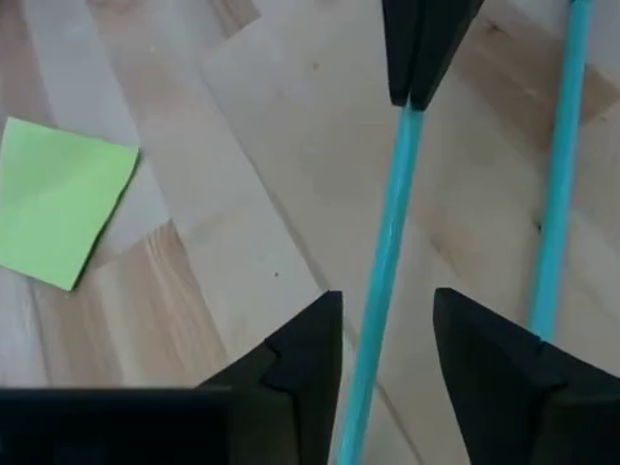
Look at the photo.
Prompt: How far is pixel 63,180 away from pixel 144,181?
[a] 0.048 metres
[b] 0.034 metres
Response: a

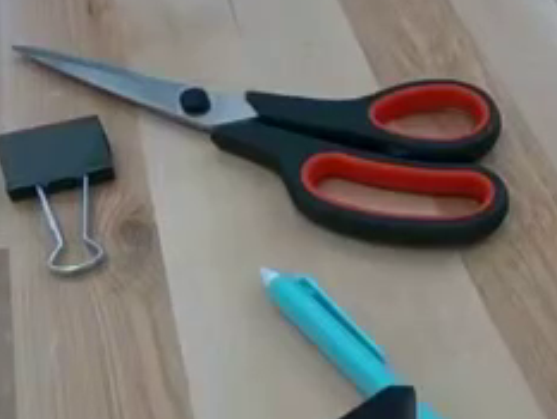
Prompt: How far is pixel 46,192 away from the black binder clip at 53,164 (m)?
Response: 0.010 metres

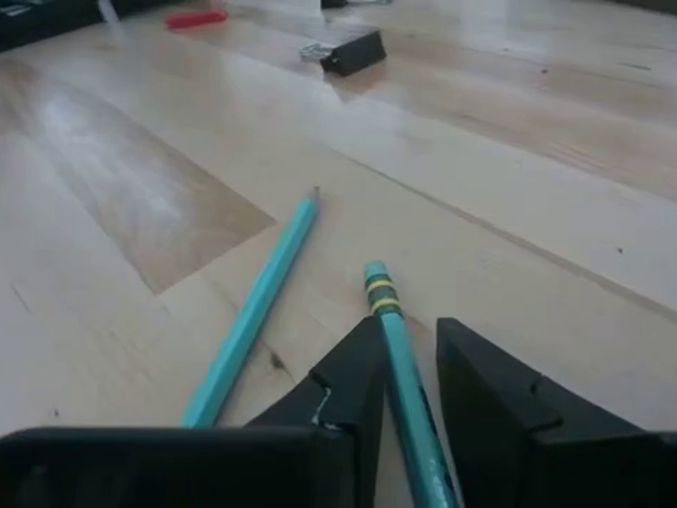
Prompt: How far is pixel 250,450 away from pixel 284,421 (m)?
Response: 0.026 metres

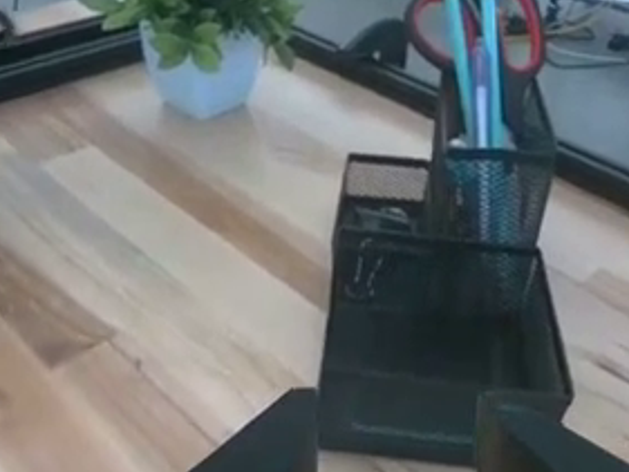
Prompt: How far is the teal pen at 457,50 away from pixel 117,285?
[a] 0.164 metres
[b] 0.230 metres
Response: b

